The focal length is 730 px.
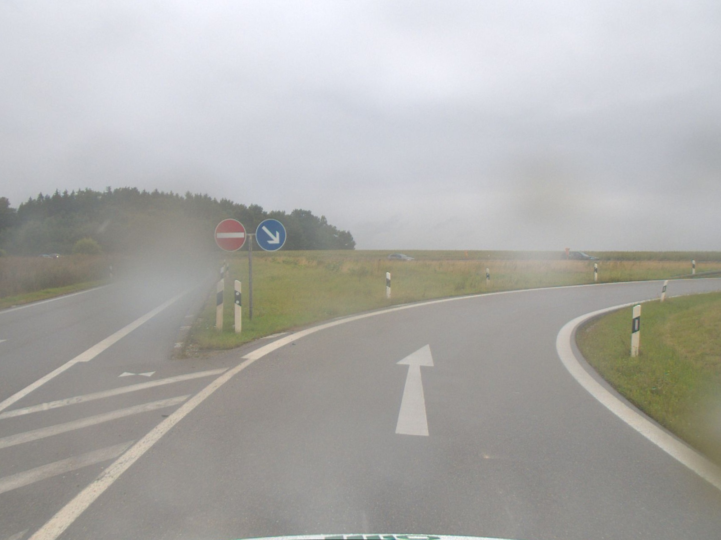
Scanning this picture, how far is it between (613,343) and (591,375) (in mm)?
4486

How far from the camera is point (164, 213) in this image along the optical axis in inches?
665

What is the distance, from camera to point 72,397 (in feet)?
25.6

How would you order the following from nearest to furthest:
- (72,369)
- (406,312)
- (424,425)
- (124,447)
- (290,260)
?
(124,447) → (424,425) → (72,369) → (290,260) → (406,312)

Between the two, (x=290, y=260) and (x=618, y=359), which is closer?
(x=618, y=359)

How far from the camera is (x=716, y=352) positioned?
564 inches

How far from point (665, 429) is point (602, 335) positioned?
916 cm

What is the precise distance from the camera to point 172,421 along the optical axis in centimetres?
677

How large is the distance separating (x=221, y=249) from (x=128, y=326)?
2812mm

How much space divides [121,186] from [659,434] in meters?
13.1

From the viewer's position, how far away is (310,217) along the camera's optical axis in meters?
17.5

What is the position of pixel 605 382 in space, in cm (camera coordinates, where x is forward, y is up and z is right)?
(1016, -149, 339)

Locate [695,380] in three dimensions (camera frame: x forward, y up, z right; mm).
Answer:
(10298, -1479, 4678)

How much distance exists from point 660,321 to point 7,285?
101ft

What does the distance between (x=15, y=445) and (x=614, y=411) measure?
597 cm

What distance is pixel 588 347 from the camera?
1423cm

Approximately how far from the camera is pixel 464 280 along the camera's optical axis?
124 feet

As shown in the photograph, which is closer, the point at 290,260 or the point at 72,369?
the point at 72,369

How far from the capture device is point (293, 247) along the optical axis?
57.5ft

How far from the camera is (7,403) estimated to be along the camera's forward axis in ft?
24.7

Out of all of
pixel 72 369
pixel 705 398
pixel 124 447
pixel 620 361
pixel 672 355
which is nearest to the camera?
pixel 124 447

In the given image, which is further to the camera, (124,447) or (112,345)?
(112,345)

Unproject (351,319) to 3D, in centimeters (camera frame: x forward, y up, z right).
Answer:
(1820, -117, -22)
